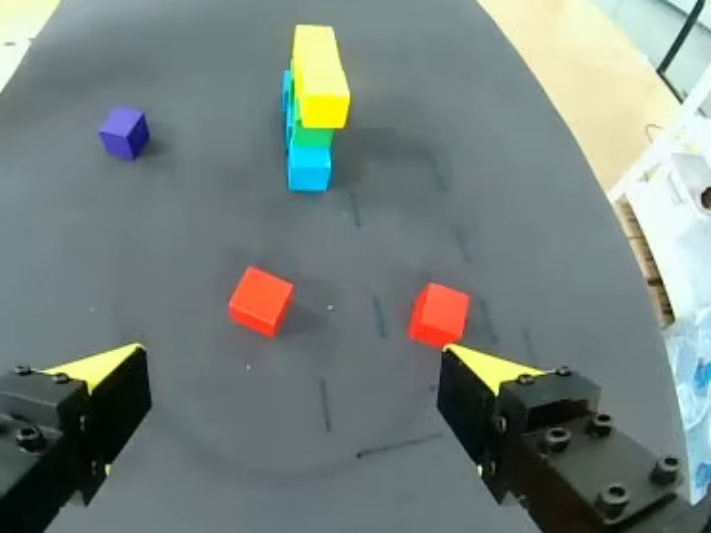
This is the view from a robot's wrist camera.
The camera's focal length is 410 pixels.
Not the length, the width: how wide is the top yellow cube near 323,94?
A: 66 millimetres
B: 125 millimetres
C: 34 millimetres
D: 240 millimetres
C: 34 millimetres

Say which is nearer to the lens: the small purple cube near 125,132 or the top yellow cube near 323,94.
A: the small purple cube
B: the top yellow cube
B: the top yellow cube

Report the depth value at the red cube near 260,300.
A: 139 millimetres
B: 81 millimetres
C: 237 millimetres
C: 237 millimetres

